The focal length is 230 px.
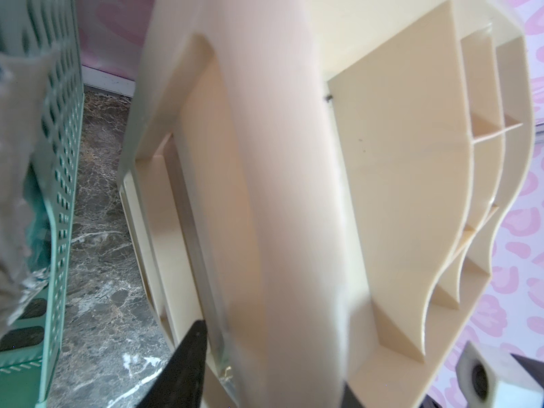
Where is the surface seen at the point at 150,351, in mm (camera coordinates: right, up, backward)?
(-147, -165, -261)

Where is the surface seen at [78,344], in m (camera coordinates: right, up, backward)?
(-0.202, -0.137, -0.218)

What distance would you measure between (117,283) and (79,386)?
3.87 inches

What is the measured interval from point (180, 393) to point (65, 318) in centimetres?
24.8

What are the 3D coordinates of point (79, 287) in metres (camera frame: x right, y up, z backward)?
(-0.204, -0.082, -0.222)

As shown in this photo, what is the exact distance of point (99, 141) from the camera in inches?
9.50

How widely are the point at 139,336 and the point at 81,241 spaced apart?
12.2 cm

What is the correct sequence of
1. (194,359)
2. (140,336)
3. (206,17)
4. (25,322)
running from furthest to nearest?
(140,336) → (25,322) → (194,359) → (206,17)

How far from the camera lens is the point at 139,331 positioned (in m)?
0.255

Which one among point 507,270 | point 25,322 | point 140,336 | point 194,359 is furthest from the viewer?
point 507,270

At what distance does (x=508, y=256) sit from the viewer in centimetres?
58.7

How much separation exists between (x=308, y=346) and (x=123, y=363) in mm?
295

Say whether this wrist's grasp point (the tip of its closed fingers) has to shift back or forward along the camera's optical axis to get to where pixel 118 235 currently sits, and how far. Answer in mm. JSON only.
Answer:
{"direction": "forward", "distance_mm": 152}

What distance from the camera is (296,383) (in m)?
0.056

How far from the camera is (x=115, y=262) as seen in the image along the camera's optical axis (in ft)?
0.800

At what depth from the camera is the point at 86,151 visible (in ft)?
0.763

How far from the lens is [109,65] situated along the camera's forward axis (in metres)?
0.247

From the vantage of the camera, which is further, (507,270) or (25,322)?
(507,270)

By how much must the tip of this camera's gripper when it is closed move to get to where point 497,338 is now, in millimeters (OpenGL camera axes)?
(538, -248, -500)

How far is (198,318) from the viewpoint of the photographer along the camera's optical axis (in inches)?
5.09

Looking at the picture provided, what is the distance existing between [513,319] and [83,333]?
836 mm

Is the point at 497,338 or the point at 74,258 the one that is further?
the point at 497,338

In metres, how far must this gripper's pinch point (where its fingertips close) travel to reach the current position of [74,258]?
0.235

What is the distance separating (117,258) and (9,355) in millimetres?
109

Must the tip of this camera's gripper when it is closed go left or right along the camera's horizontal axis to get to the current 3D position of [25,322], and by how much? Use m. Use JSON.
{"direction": "left", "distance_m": 0.219}

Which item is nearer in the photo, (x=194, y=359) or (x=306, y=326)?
(x=306, y=326)

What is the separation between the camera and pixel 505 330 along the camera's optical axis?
0.587 meters
